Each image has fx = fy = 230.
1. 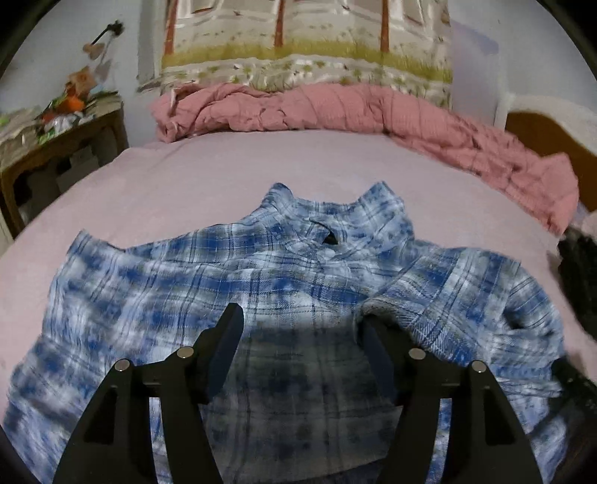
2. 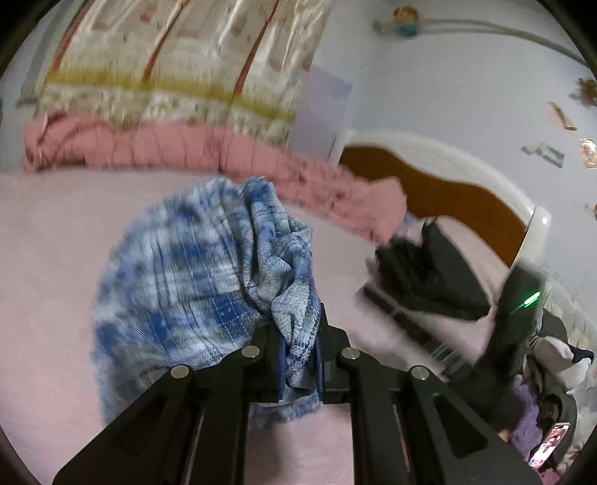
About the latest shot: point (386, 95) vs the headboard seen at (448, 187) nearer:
The headboard seen at (448, 187).
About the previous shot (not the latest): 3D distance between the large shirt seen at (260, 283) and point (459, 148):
29.7 inches.
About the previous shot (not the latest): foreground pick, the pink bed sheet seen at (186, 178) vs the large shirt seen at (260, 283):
The large shirt.
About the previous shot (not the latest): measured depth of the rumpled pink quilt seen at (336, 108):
28.1 inches.
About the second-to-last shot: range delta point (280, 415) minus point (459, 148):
-17.1 inches.
